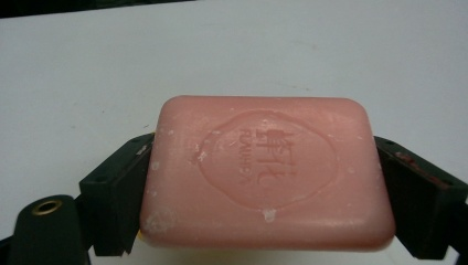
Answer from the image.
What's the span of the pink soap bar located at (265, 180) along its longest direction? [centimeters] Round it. approximately 7 centimetres
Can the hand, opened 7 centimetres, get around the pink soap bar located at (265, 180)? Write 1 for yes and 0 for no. 1
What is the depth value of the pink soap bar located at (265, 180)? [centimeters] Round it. approximately 7 centimetres
